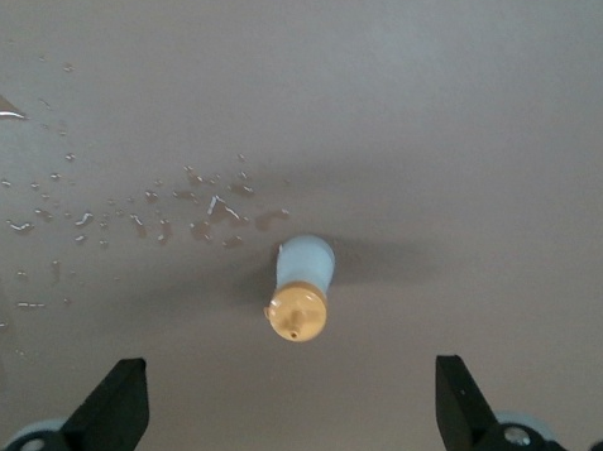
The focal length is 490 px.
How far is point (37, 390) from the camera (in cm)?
64.2
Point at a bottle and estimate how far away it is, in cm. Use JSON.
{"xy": [295, 312], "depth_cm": 44.8}
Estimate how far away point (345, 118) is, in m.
0.578
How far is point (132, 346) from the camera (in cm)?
63.0
